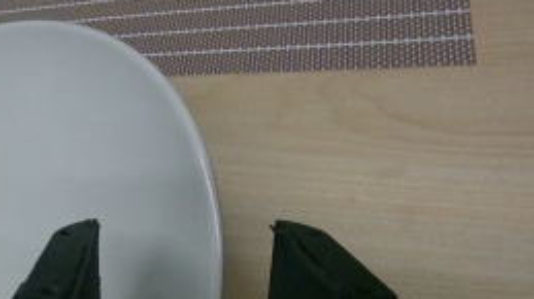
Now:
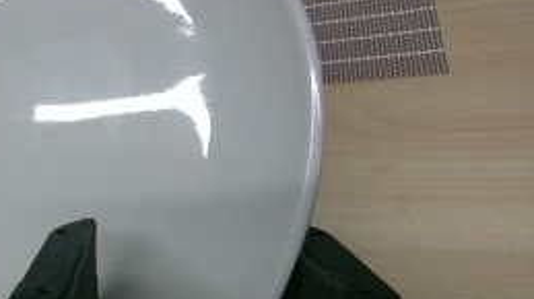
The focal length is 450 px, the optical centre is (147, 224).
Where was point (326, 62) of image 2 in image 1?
[335, 45]
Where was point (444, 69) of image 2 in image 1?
[471, 59]
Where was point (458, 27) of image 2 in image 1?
[492, 10]
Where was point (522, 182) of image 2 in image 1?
out of view
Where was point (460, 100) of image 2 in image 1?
[487, 97]
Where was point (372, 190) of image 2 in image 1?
[374, 198]
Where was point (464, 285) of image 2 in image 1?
out of view
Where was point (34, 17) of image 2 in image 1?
out of view
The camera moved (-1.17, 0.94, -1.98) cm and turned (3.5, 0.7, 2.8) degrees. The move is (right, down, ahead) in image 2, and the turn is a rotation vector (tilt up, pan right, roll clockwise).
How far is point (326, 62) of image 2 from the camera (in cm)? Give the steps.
Match in image 1: (335, 45)
Lens distortion: small
Without the rotation = (335, 45) rotated by (-3.5, -0.7, -2.8) degrees = (316, 68)
Shift in x = 316 - 326 = -10 px
Pixels from centre = 316 - 147 = 169 px
Depth = (focal length * move right - pixels from centre * move ahead) / shift = (450 * (-1.17) - 169 * (-1.98)) / (-10) = (-526.5 - (-334.62)) / (-10) = -191.88 / (-10) = 19.2 cm
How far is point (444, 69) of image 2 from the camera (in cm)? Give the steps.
Match in image 1: (471, 59)
Lens distortion: small
Without the rotation = (471, 59) rotated by (-3.5, -0.7, -2.8) degrees = (449, 76)
Shift in y = 76 - 69 = 7 px, too small to triangulate
Depth ≈ 17.8 cm
